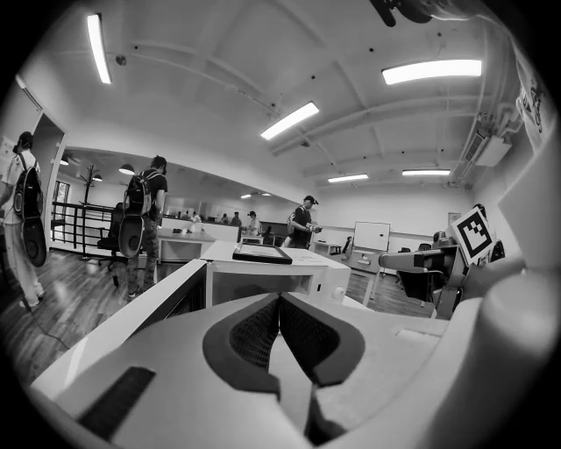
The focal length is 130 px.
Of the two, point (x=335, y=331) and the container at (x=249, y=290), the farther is the container at (x=249, y=290).
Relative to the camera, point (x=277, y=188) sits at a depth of 4.18 m.
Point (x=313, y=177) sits 4.84 m from the camera.
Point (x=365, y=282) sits 2.94 m from the camera.
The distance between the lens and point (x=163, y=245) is 2.29 m.
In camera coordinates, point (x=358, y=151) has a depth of 3.07 m.
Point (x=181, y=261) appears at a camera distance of 2.56 m.
